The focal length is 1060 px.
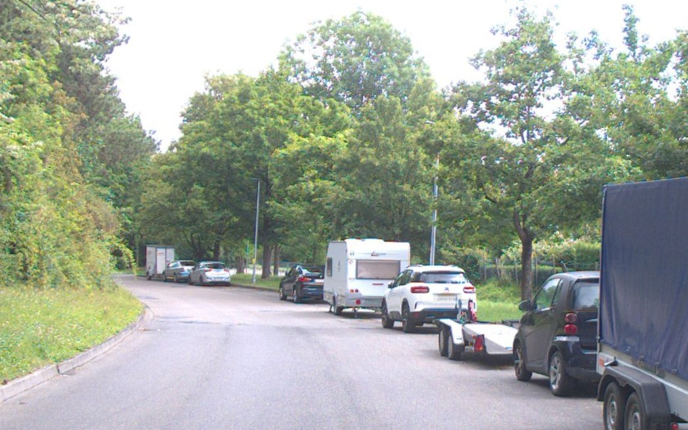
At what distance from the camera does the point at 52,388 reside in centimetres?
1429

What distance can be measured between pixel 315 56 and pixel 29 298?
186ft

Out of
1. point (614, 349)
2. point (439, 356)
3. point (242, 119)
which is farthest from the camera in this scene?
point (242, 119)

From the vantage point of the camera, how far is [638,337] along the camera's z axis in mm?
9671

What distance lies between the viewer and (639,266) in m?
9.70

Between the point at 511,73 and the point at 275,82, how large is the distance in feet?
138

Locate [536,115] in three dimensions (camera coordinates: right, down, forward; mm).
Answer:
(5947, -2935, 32639)

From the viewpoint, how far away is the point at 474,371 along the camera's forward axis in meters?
16.6

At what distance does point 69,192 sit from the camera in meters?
28.6

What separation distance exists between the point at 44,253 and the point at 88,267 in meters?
9.15

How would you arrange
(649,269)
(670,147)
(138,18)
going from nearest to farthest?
(649,269) → (138,18) → (670,147)

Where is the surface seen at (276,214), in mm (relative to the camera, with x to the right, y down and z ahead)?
(-3720, -5, 59591)

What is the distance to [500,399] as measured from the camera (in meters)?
12.9

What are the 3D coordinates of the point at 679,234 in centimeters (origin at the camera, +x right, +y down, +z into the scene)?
(277, 15, 859)

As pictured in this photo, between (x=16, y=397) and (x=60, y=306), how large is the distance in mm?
11995

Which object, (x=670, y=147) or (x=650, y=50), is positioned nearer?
(x=670, y=147)

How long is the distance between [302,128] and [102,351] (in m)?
45.8

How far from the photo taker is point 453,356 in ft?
62.1

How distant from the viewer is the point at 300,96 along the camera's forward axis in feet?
264

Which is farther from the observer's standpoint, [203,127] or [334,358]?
[203,127]

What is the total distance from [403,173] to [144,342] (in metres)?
22.7

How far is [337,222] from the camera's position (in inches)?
1786
